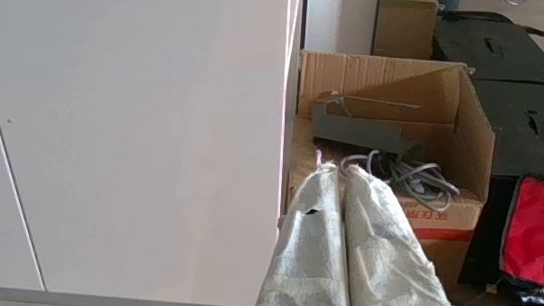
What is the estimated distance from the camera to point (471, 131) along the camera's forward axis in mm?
991

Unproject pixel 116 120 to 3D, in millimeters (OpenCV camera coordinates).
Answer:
(-186, -37, 713)

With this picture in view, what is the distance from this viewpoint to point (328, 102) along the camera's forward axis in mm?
1060

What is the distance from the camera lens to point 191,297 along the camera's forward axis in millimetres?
873

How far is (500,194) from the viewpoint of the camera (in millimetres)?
951

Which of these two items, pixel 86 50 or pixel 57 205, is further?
pixel 57 205

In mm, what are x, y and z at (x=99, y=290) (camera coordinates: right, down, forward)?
(-263, 211, 882)

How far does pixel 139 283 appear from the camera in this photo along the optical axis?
867mm

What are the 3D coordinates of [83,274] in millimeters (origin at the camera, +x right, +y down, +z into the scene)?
(-281, 184, 865)

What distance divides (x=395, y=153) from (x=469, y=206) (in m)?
0.143

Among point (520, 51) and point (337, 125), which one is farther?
point (520, 51)

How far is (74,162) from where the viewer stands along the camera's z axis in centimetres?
75.3

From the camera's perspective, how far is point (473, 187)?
0.946 metres

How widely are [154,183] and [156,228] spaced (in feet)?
0.255

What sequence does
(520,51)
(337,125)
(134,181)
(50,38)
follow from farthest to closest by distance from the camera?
1. (520,51)
2. (337,125)
3. (134,181)
4. (50,38)

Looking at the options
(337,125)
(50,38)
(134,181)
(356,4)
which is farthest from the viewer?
(356,4)

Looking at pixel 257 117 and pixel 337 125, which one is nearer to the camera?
pixel 257 117

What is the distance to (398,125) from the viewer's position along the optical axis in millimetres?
1109

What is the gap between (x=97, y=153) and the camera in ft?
2.429

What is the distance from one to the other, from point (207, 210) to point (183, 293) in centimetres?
17.2

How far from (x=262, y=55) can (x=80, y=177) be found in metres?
0.298

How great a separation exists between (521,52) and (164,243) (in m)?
0.990

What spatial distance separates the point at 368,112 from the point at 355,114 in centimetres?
2.5
